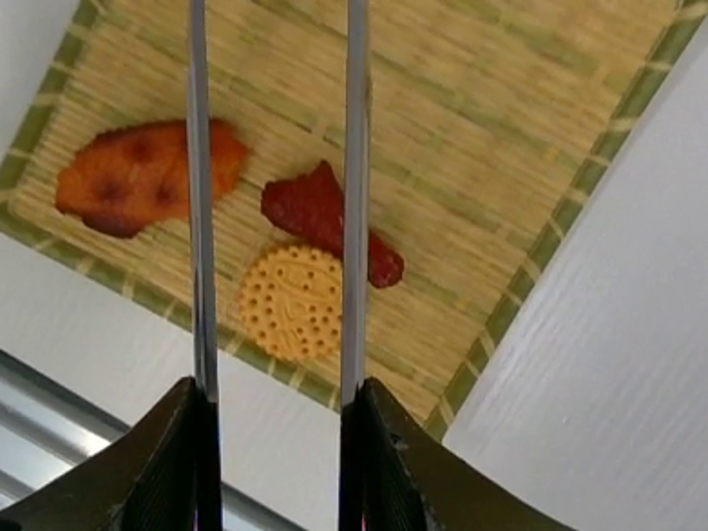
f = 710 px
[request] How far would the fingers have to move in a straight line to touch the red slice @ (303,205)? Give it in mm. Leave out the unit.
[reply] 132
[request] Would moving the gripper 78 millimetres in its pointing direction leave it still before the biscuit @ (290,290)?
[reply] yep
